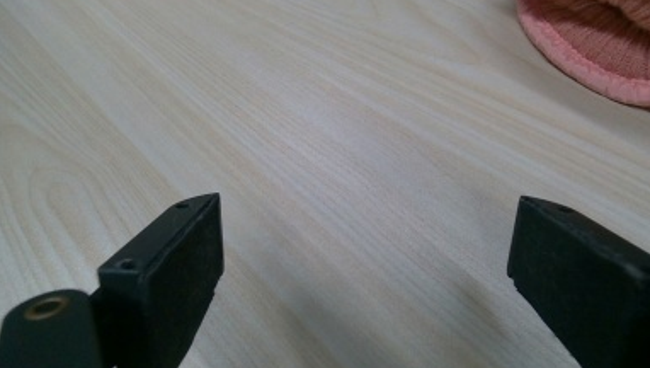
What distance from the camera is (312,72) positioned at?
6.85 inches

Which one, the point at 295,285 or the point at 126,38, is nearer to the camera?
the point at 295,285

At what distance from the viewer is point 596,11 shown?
5.91 inches

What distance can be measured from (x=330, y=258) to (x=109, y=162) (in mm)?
105

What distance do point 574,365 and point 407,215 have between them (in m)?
0.065

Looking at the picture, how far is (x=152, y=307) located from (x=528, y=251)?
7.6 cm

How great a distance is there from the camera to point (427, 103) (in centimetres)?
15.7

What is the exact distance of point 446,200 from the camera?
0.439 ft

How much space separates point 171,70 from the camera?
0.184 meters

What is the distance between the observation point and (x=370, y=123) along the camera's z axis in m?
0.155

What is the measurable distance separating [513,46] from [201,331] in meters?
0.175

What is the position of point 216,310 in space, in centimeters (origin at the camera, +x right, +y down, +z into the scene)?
(-3.6, 4.2, 12.2)

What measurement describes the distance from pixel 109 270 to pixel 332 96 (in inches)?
4.82

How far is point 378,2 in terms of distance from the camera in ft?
0.639

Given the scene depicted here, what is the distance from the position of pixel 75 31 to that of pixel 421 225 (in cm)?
21.7

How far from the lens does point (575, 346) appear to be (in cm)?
6.7

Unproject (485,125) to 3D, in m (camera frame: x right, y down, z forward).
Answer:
(0.065, -0.024, 0.149)

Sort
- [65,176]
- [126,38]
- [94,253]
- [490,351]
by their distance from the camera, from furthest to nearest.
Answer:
[126,38] → [65,176] → [94,253] → [490,351]

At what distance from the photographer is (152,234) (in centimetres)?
7.4

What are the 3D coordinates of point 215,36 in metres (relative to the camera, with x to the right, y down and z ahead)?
(-0.057, -0.077, 0.194)

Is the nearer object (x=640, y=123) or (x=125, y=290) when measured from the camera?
(x=125, y=290)

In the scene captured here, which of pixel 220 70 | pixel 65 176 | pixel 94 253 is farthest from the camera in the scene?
pixel 220 70
